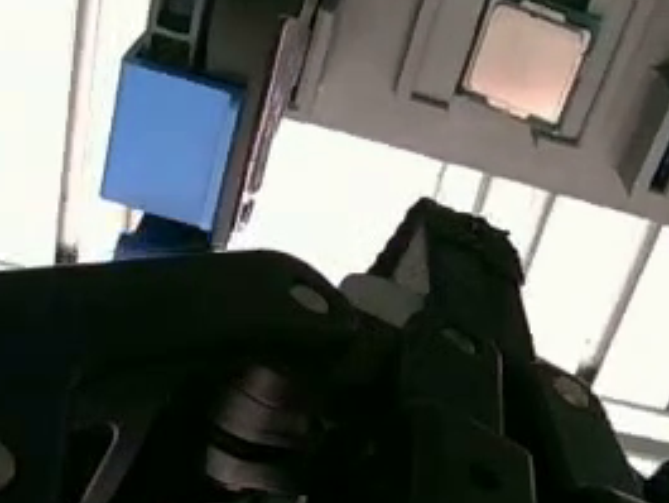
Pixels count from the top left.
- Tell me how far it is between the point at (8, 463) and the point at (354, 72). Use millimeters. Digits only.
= 260
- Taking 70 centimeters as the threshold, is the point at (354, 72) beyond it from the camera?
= No
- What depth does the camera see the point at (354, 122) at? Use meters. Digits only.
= 0.331
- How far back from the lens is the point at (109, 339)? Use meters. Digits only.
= 0.092
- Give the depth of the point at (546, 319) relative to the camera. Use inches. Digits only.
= 14.6
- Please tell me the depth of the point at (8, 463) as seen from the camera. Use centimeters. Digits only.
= 7.4
